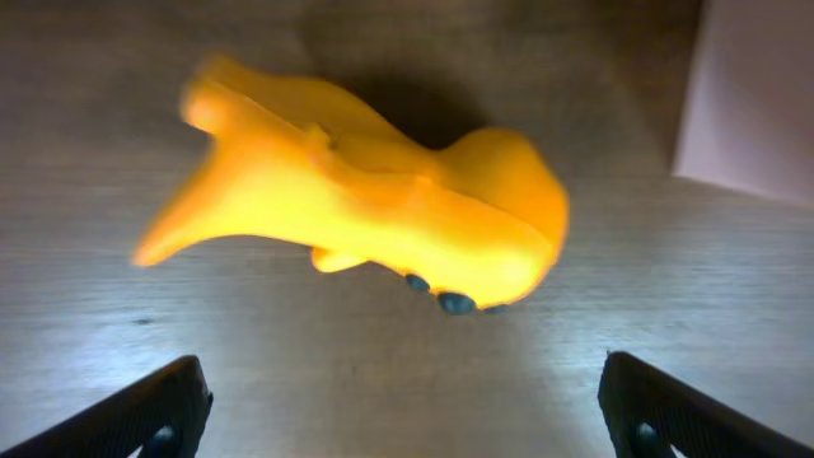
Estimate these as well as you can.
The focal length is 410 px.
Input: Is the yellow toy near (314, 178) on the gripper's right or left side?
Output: Left
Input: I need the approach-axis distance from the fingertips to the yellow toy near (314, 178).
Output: 0.049 m
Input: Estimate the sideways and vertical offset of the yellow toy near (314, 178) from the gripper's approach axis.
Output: Left by 0.028 m, up by 0.031 m
